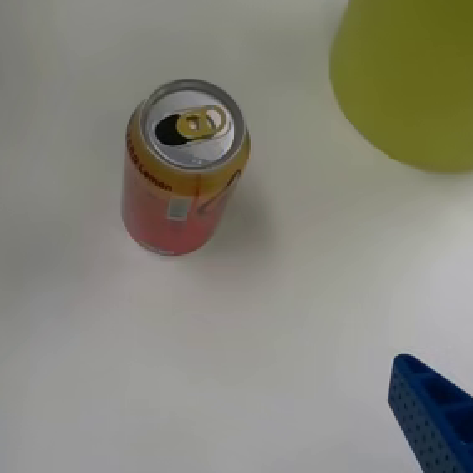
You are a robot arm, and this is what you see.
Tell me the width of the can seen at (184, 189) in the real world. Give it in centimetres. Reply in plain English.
Side to side, the width of the can seen at (184, 189) is about 6cm.
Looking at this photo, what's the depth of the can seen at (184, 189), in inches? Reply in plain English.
Seen from the camera, the can seen at (184, 189) lies at a depth of 13in.
